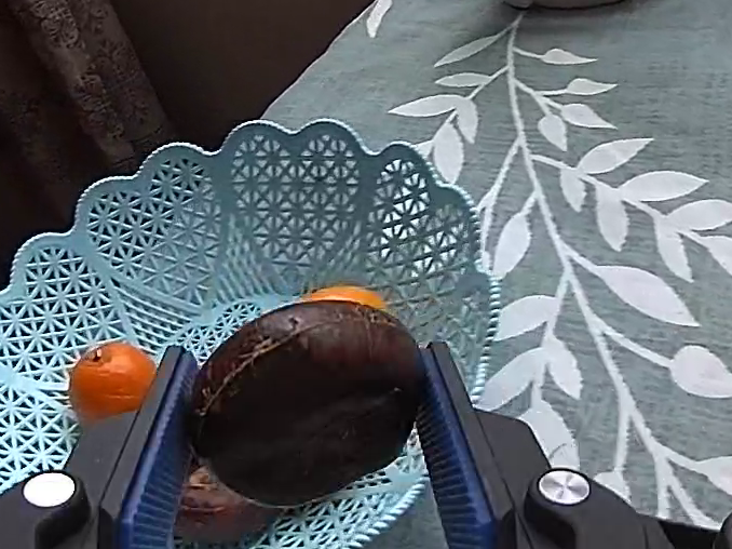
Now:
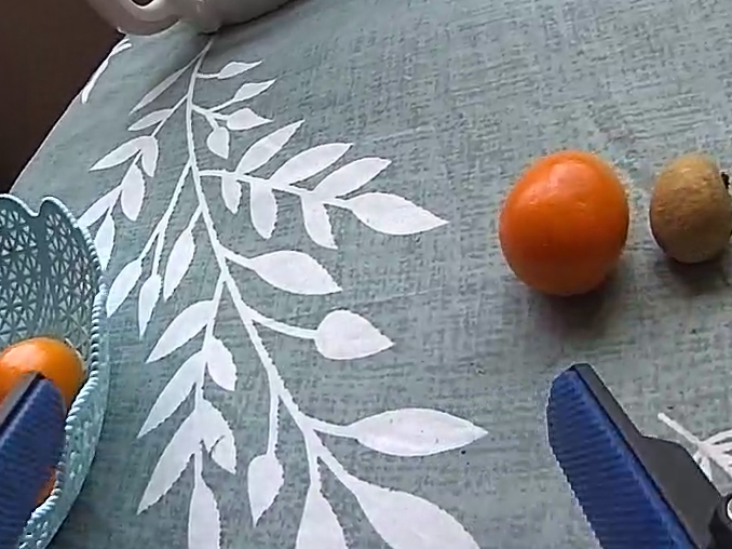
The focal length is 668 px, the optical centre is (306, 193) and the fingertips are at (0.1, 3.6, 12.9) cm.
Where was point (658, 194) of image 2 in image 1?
out of view
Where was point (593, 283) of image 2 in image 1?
out of view
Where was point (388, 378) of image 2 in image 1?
out of view
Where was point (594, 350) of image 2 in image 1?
out of view
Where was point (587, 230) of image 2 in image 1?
out of view
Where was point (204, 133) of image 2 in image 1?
[534, 115]
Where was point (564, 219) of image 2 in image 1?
out of view
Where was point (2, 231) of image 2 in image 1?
[314, 157]
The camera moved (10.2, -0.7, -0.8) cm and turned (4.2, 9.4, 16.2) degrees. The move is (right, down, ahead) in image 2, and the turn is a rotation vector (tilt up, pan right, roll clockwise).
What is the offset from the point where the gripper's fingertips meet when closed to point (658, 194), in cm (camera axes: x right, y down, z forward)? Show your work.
Match in image 1: out of view, so can't triangulate
Estimated depth ≈ 16.6 cm
Right of the camera ≈ 9.7 cm
Down from the camera ≈ 0.0 cm
From the fingertips = (right, down, depth) − fingertips = (9.7, 0.0, 16.6) − (0.1, 3.6, 12.9) = (9.6, -3.6, 3.7) cm
Between the fingers? no
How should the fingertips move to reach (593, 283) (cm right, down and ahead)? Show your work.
Match in image 1: out of view, so can't triangulate
Estimated depth ≈ 17.2 cm
Right of the camera ≈ 8.0 cm
Down from the camera ≈ 2.5 cm
From the fingertips = (right, down, depth) − fingertips = (8.0, 2.5, 17.2) − (0.1, 3.6, 12.9) = (7.9, -1.1, 4.3) cm
Between the fingers? no
